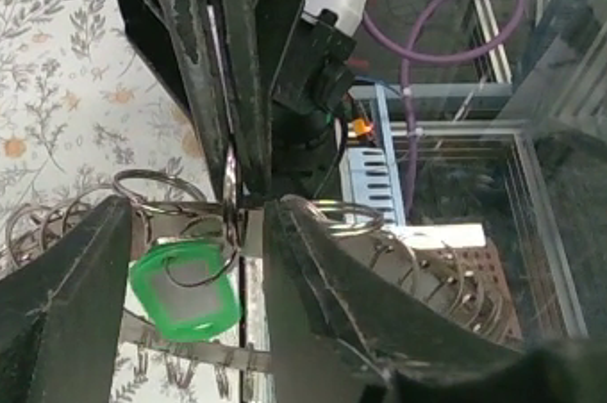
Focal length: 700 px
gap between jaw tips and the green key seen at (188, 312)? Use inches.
The green key seen at (188, 312) lies roughly 1.3 in from the fingertips.
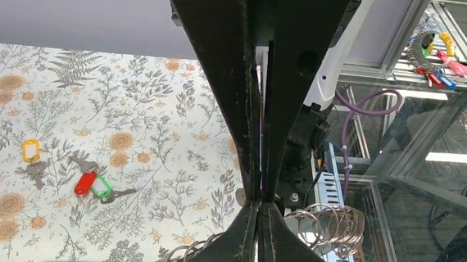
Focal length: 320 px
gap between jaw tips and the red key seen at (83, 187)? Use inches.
The red key seen at (83, 187) lies roughly 16.7 in from the fingertips.
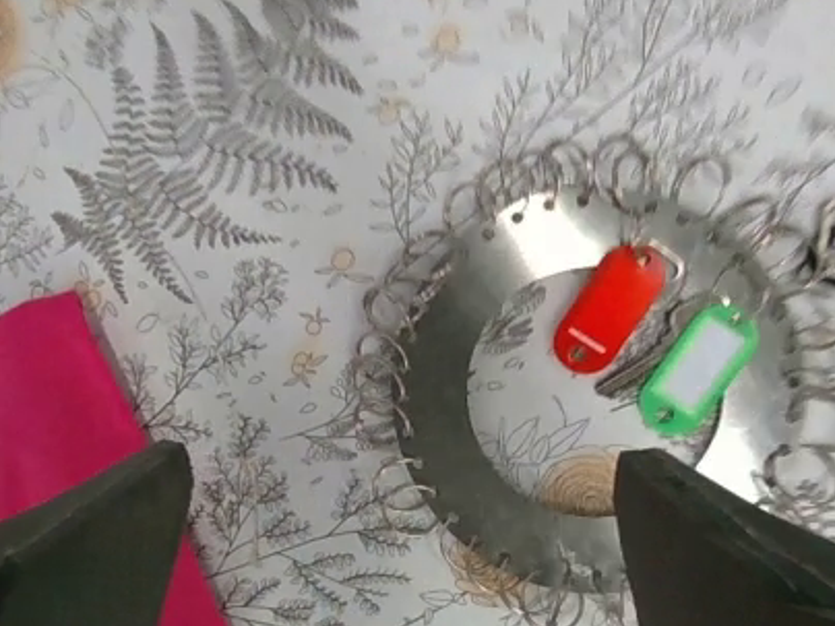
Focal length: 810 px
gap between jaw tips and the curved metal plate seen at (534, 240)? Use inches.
The curved metal plate seen at (534, 240) lies roughly 6.2 in from the fingertips.
